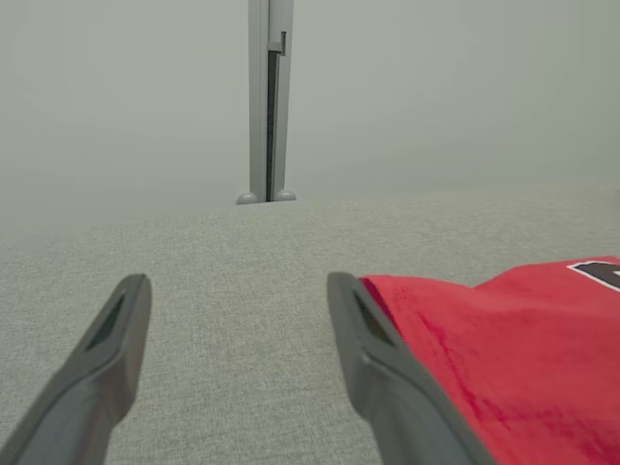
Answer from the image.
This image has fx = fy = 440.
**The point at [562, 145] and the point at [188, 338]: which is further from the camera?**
The point at [562, 145]

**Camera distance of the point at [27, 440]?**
0.058 m

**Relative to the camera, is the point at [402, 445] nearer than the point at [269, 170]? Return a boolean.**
True

